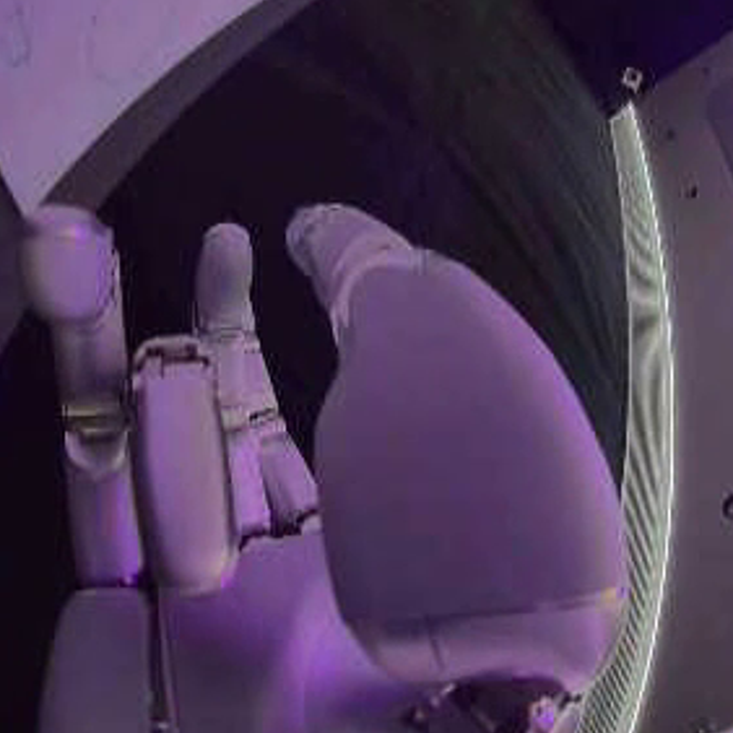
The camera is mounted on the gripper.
Operator: Guess how far the surface at (58, 89) is from the lens.
Robot: From the lens, the surface at (58, 89) is about 0.10 m away.
Operator: Distance from camera to the surface at (619, 458) minus distance to the surface at (79, 136): what is it?
Robot: The difference in camera distance, the surface at (619, 458) minus the surface at (79, 136), is 1.49 m.
Operator: Out of the surface at (627, 370) and the surface at (604, 354), which is closer in?
Robot: The nearer to the camera, of the surface at (627, 370) and the surface at (604, 354), is the surface at (604, 354).
Operator: How far back from the lens is the surface at (599, 388)?
Robot: As far as I can tell, the surface at (599, 388) is 1.49 m from the camera.
Operator: How far away does the surface at (79, 146) sit from the point where this was shot?
Robot: Along the camera's viewing axis, the surface at (79, 146) is 0.14 m out.
Operator: How far is the surface at (599, 388) to the surface at (79, 136)?
Robot: Taking depth into account, the surface at (599, 388) and the surface at (79, 136) are 1.87 m apart.
